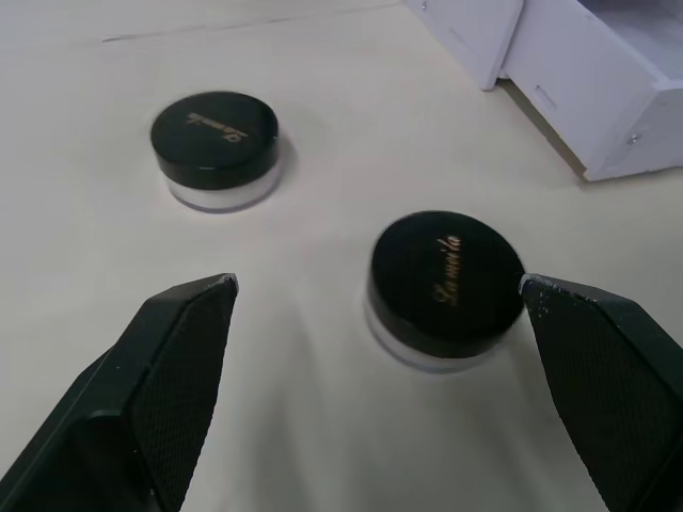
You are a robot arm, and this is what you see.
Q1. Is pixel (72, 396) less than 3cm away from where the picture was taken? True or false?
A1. False

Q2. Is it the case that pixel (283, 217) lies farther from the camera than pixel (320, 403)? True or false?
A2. True

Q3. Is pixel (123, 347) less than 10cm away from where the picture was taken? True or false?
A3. True

